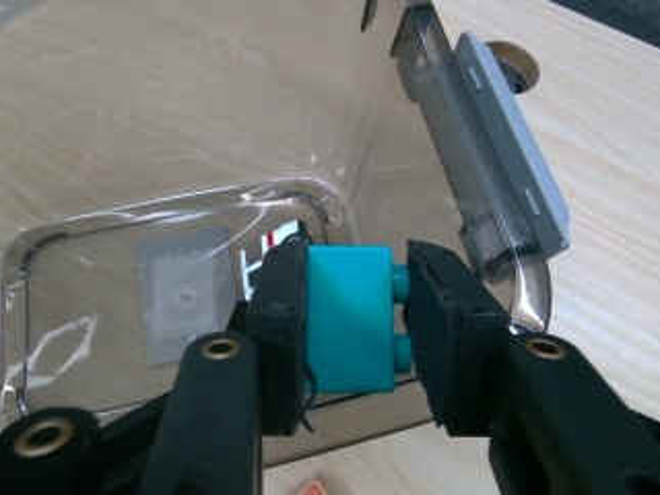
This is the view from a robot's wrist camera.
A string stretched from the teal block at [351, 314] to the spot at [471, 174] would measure 7.0 centimeters.
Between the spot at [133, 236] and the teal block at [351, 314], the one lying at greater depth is the spot at [133, 236].
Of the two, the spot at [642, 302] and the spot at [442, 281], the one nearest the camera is the spot at [442, 281].
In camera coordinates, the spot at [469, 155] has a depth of 14.1 centimeters.
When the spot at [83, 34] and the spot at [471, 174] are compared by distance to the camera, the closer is the spot at [471, 174].
